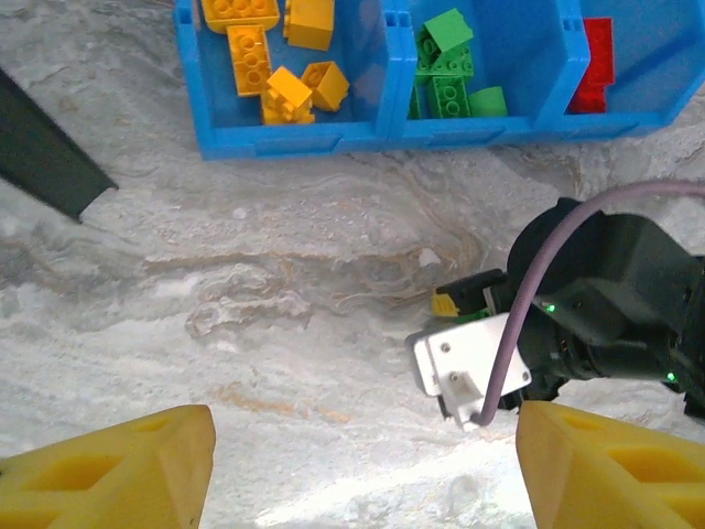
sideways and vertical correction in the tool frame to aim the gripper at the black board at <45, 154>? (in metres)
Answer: left: 0.193, up: 0.020
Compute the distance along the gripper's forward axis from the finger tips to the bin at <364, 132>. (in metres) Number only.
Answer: 0.300
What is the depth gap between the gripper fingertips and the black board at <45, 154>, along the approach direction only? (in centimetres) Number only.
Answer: 19.2
